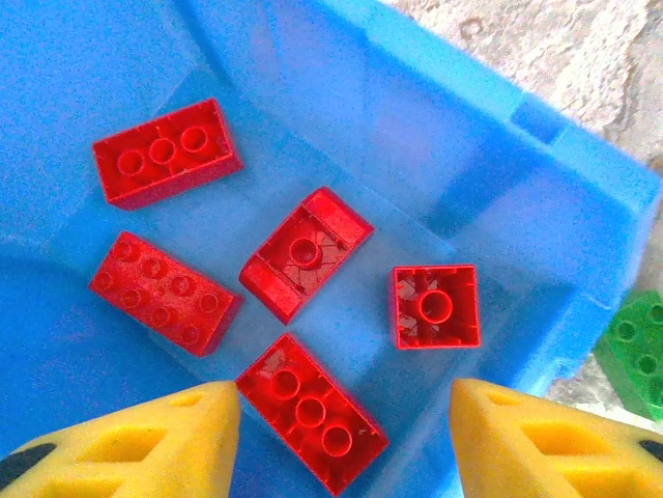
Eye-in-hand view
Please indicate whether the gripper jaws are to the right or left of the green brick located at (629, 350) in the image.
Left
In image coordinates, is the green brick located at (629, 350) located right or left of the studded red plastic brick located at (141, 280)?
Right
